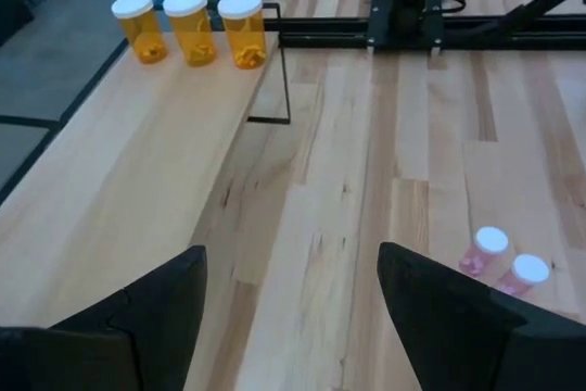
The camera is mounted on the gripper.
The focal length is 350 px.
<question>The gripper tips — how far from the small bottle near 491,242?
Options: 15.2cm | 29.6cm | 57.9cm</question>
<answer>29.6cm</answer>
